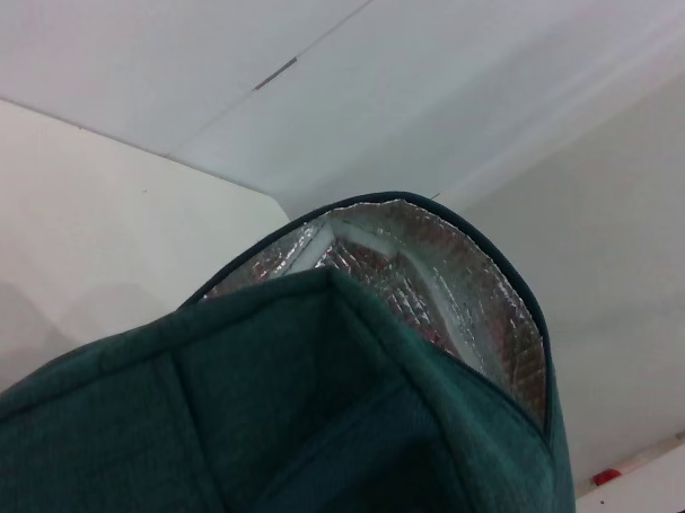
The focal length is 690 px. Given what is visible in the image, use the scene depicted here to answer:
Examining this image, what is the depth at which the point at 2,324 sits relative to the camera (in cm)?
33.0

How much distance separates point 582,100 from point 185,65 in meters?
0.82

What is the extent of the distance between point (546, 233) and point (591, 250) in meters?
0.09

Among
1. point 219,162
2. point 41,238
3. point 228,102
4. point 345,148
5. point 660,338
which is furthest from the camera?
point 660,338

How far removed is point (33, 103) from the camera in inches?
17.76

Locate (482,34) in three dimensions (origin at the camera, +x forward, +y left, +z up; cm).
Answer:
(70.2, -14.1, 22.4)

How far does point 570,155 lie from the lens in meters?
1.38

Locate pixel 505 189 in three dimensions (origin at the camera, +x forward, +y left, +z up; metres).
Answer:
(1.417, -0.332, 0.136)

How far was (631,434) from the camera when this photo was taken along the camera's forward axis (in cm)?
147.2

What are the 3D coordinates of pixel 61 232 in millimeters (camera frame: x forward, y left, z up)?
(414, 169, 14)

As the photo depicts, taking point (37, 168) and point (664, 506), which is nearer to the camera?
point (37, 168)

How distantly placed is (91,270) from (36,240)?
0.04 meters

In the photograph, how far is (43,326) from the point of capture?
35.5cm

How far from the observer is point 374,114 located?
0.76 m

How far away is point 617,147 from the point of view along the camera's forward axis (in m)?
1.37

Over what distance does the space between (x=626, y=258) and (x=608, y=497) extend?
0.56 m

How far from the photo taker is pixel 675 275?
4.527ft

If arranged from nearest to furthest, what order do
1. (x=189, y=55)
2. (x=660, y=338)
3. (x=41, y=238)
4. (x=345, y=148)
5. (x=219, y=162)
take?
(x=41, y=238), (x=189, y=55), (x=219, y=162), (x=345, y=148), (x=660, y=338)

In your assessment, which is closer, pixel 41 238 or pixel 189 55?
pixel 41 238

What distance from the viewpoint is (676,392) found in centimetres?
143.9

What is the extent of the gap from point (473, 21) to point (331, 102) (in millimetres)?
155

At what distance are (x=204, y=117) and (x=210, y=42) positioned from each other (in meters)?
0.10

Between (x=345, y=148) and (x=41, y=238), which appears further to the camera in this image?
(x=345, y=148)
